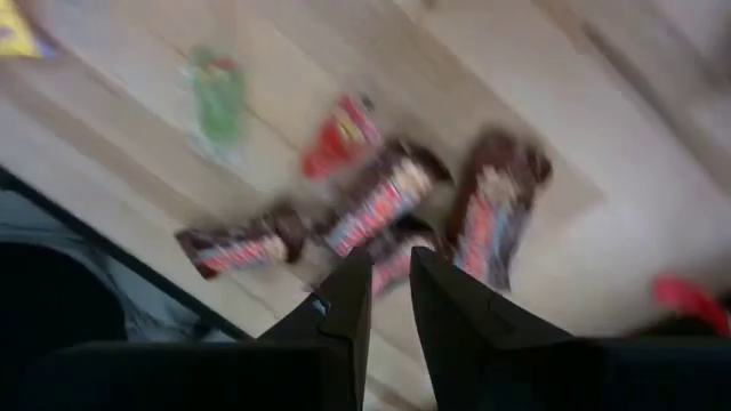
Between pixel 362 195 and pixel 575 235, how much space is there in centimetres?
11.2

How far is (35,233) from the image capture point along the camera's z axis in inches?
12.75

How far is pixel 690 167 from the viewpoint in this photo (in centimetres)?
15.9

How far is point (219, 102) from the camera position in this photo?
8.15 inches

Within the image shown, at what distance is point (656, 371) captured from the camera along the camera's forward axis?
3.6 centimetres

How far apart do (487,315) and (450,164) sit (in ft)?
0.428

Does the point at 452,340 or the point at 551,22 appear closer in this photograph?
the point at 452,340

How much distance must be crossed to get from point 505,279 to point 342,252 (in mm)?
89

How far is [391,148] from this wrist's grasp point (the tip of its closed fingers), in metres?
0.078

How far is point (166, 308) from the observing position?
343mm

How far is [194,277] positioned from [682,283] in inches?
12.73

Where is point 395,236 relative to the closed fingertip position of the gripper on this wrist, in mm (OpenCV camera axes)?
(6, -2, 83)

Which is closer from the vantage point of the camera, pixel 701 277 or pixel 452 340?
pixel 452 340

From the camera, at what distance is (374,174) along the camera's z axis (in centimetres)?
18.1

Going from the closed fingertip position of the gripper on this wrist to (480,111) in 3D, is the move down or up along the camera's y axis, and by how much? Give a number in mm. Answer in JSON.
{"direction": "up", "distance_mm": 61}

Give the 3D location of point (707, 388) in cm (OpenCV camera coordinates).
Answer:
(3.4, 1.8, 3.7)

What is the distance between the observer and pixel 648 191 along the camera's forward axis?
0.169m

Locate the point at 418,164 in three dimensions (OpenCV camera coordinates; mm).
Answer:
(25, -18, 170)

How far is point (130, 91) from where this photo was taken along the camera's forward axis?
220 millimetres

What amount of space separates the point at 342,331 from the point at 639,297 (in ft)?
0.684

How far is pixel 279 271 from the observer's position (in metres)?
0.271

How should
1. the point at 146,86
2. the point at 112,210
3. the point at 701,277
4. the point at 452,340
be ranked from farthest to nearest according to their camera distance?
the point at 112,210
the point at 146,86
the point at 701,277
the point at 452,340

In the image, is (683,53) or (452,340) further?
(683,53)

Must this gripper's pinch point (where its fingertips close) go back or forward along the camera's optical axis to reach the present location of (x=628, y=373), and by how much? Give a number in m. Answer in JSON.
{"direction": "back", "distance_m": 0.073}

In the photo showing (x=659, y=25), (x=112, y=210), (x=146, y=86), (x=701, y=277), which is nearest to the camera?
(x=659, y=25)

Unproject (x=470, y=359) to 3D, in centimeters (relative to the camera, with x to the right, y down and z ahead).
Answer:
(1.9, 2.8, 6.7)

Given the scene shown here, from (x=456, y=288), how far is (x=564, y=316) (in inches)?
7.09
